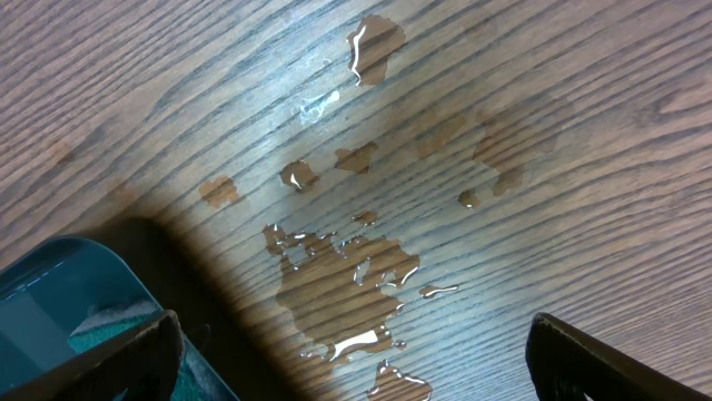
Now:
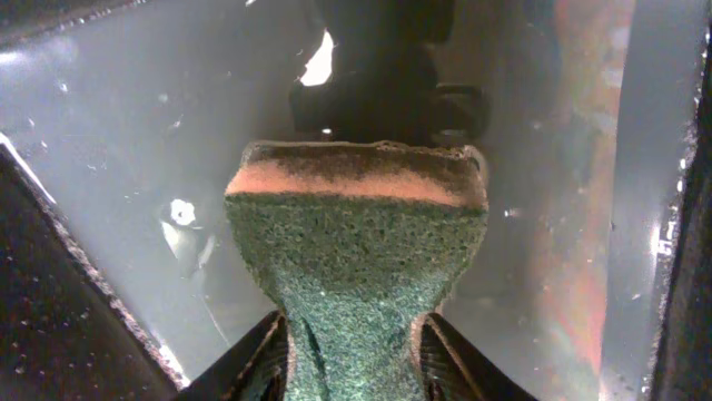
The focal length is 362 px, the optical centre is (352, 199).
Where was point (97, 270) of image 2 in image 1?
out of view
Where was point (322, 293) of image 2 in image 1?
out of view
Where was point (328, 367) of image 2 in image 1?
out of view
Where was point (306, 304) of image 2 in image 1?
out of view
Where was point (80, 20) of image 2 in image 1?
out of view
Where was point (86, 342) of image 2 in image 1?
out of view
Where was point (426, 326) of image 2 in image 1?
on the gripper
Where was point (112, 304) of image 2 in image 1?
out of view
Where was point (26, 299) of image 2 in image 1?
out of view
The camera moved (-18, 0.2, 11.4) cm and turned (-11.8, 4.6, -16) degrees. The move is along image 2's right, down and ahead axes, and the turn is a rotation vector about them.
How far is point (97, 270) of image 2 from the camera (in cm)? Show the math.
In image 1: out of view, so can't triangulate
Depth ~ 11.8 cm
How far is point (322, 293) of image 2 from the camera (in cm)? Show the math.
In image 1: out of view, so can't triangulate
Depth ~ 8.1 cm
